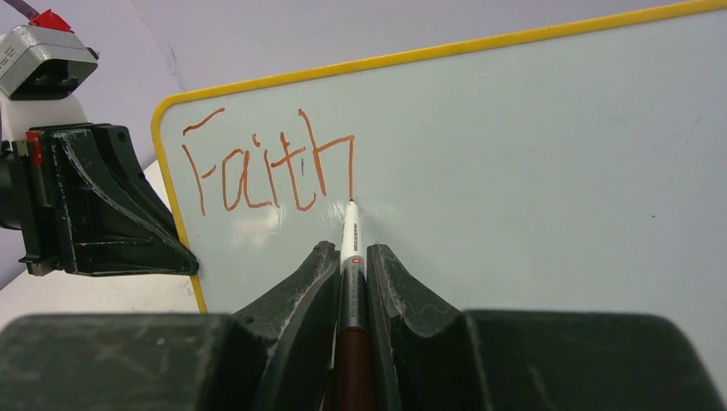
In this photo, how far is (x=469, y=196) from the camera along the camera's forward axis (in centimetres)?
21.5

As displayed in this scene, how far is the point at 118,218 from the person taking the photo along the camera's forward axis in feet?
0.845

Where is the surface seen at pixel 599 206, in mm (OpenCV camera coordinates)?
(129, 1, 199)

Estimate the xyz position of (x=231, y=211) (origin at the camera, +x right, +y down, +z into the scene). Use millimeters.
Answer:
(-89, 4, 257)

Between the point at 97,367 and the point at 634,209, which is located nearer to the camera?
the point at 97,367

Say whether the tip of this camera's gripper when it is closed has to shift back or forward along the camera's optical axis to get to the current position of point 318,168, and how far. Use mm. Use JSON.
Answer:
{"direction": "forward", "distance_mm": 85}

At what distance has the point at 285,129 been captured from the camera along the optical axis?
23.2cm

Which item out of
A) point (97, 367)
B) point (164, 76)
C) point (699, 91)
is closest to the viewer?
point (97, 367)

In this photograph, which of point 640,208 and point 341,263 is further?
point 640,208

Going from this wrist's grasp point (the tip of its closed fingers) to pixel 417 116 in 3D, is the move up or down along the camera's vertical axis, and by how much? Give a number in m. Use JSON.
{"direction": "up", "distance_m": 0.069}

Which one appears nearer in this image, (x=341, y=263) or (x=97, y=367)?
(x=97, y=367)

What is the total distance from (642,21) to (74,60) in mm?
321

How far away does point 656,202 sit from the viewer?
19.2 centimetres

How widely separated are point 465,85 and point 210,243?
0.656ft

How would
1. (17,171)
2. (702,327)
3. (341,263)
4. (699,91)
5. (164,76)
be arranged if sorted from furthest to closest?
(164,76)
(17,171)
(702,327)
(699,91)
(341,263)

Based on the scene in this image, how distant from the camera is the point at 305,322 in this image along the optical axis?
70 mm

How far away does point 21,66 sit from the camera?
218 mm

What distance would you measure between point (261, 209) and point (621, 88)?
218 millimetres

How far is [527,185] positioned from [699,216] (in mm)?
85

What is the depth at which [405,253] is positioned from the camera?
23.4 centimetres

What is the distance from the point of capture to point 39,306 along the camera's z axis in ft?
1.765

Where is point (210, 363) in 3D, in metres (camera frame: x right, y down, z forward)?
(-0.012, 0.013, 0.030)

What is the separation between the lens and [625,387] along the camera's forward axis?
0.029 meters

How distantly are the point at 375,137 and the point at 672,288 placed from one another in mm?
184

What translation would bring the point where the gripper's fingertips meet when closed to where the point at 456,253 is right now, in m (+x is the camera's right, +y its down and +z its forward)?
(0.061, 0.011, 0.076)

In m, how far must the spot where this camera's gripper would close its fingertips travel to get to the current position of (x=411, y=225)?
0.086

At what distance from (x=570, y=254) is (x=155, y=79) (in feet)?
2.839
